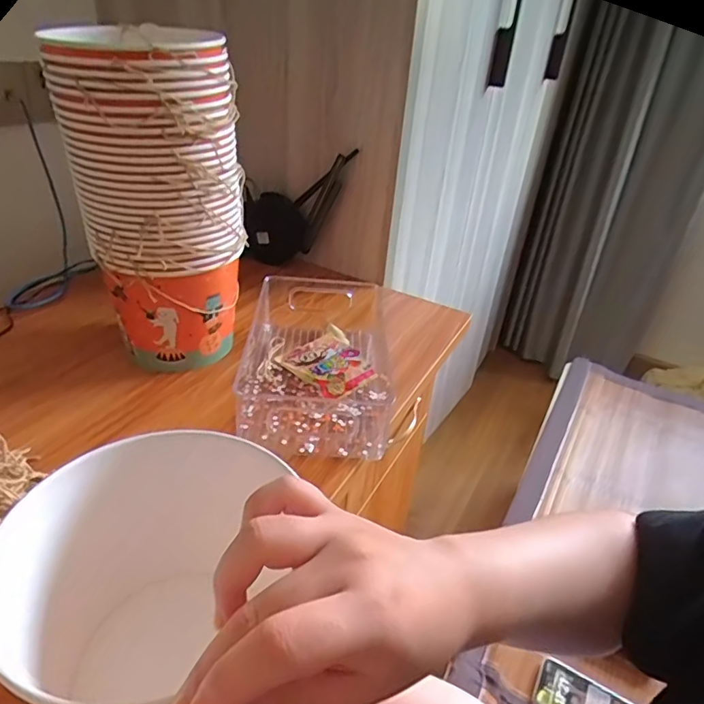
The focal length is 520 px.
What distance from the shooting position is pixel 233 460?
328mm

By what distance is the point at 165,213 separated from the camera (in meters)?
0.499

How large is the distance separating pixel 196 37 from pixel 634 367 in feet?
6.896

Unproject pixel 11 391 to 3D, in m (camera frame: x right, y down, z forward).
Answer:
(-0.363, 0.042, 0.559)

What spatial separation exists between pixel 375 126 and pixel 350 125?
0.037 metres

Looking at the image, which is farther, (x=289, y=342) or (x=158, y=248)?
(x=289, y=342)

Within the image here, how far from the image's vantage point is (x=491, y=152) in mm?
1006

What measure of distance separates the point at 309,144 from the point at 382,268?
0.215 m

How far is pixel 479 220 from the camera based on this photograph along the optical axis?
3.678 ft

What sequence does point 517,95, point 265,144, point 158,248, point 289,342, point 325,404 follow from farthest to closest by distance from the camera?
1. point 517,95
2. point 265,144
3. point 289,342
4. point 325,404
5. point 158,248

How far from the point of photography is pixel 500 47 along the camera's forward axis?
2.825ft

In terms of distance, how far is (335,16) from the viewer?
2.260ft

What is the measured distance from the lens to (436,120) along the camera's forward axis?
82.8cm

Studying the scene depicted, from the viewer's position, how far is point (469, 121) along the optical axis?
2.934 feet

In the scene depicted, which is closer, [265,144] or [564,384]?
[265,144]

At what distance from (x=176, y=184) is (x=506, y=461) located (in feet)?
5.172

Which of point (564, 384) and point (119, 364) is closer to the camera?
point (119, 364)

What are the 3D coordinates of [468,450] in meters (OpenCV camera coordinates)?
(0.394, 0.332, 1.769)

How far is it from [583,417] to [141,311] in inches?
39.49

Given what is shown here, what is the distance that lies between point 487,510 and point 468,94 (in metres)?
1.384

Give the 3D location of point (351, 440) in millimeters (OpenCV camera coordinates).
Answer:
(0, 91, 536)

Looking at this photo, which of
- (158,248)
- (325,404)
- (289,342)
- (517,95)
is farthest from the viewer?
(517,95)

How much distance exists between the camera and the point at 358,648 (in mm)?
191
